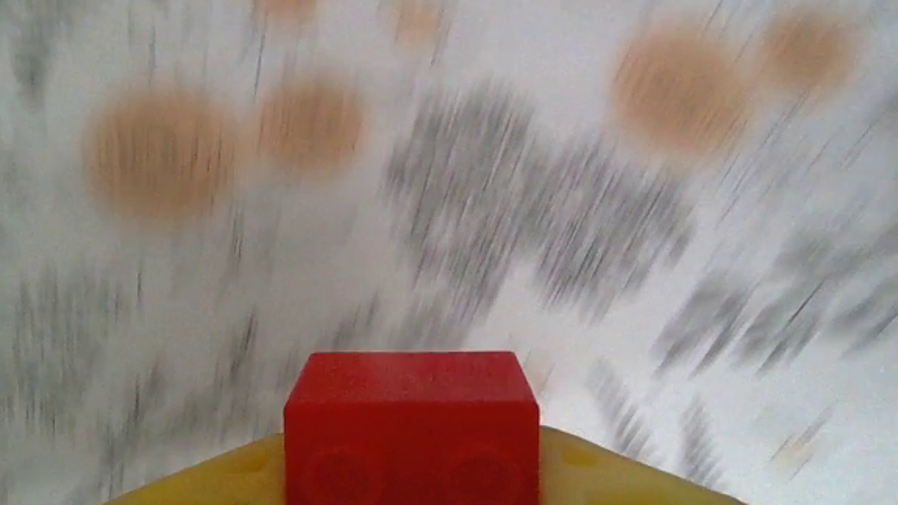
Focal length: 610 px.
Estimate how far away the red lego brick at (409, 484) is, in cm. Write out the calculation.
Actual span ≈ 3.1 cm
Edge pixels: (286, 484), (538, 484)
Span in pixels = 538 − 286 = 252 px
Distance from the camera = focal length × actual span ÷ span in pixels = 610 × 3.1 ÷ 252 = 7.5 cm
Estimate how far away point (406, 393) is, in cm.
8.0
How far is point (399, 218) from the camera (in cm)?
16.6
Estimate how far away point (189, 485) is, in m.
0.08
